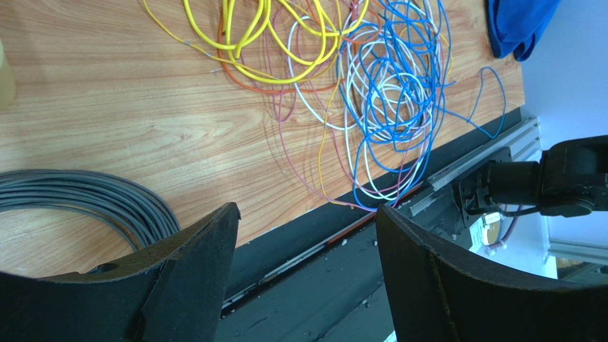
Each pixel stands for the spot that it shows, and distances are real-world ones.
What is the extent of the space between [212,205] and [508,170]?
0.402 m

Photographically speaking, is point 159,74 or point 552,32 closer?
point 159,74

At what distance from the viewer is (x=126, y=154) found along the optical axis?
6.68 inches

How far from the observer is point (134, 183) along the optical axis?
0.171 meters

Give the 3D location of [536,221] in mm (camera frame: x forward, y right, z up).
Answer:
(626, 468, -97)

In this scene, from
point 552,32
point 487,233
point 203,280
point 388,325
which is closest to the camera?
point 203,280

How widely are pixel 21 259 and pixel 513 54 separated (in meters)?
0.715

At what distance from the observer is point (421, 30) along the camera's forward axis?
0.362m

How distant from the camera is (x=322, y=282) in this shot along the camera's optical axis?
0.849 feet

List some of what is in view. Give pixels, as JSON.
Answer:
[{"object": "grey cable coil", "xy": [92, 196]}]

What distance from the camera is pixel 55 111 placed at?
0.493 feet

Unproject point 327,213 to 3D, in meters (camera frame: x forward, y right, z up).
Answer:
(0.269, 0.017, -0.034)

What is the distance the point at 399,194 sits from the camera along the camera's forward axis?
1.101ft

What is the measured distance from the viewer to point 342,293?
0.895ft

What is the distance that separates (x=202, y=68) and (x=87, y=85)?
0.065 metres

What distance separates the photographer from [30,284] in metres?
0.041

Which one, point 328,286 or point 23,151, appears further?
point 328,286

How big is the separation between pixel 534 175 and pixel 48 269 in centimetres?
48.8
